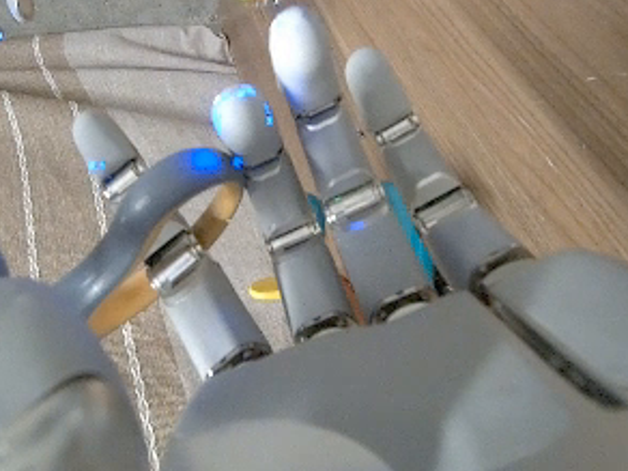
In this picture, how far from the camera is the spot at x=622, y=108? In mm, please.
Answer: ~275 millimetres.
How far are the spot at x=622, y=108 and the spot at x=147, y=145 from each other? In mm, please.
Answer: ~729 millimetres.
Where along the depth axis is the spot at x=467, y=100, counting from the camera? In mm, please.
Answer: ~380 millimetres.
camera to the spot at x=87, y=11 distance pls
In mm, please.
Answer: ~932 millimetres.
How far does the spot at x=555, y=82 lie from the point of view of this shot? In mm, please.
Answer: ~307 millimetres.
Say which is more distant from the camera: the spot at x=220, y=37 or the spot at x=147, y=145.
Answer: The spot at x=220, y=37.
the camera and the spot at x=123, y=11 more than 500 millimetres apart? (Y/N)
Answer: Y.
